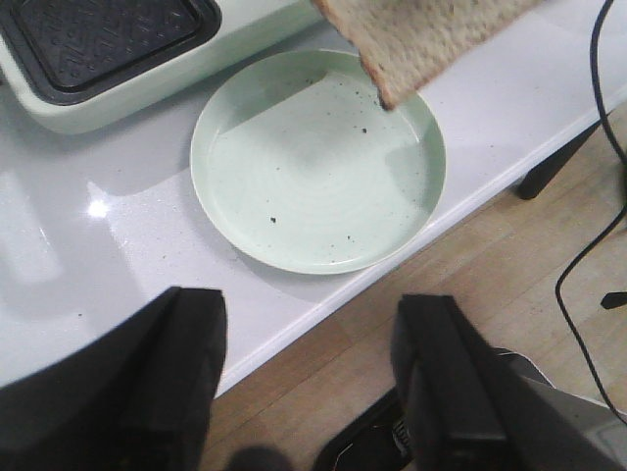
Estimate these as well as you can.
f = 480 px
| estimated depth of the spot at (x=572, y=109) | 39.5cm. |
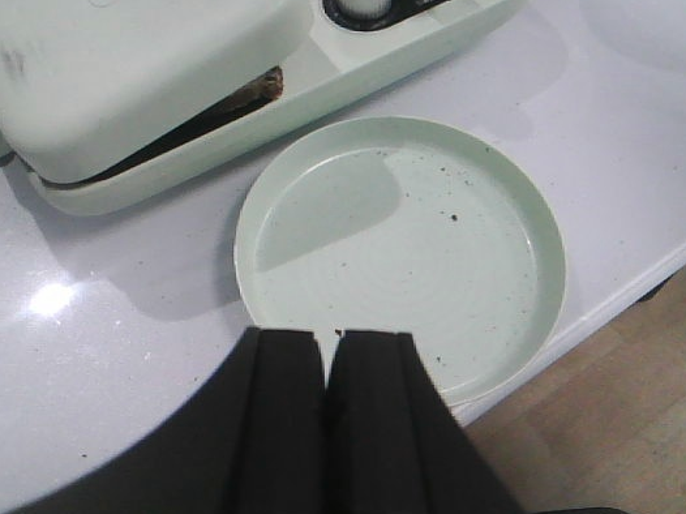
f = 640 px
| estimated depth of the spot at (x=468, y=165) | 40.2cm. |
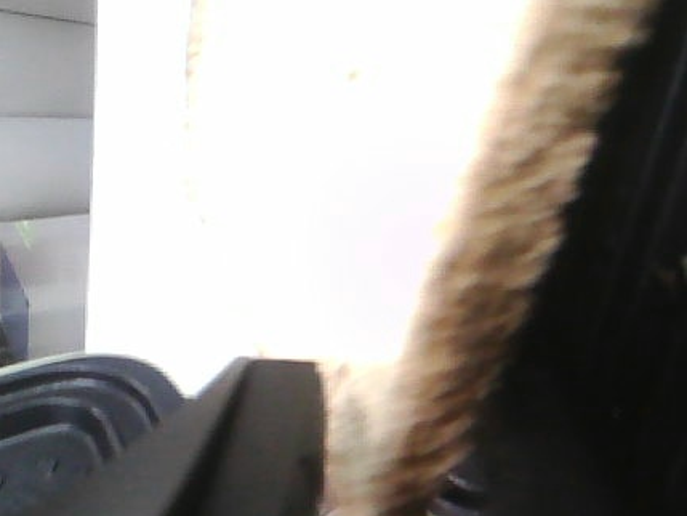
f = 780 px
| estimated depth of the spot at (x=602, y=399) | 11.9cm. |
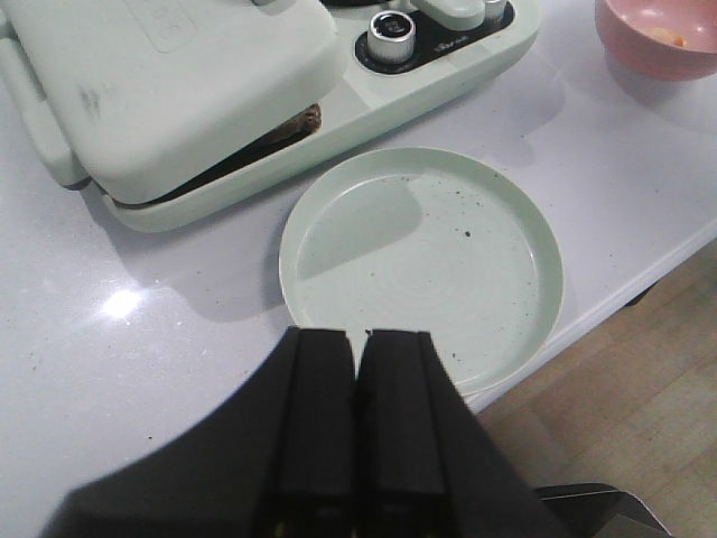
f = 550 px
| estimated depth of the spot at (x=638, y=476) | 100.4cm. |
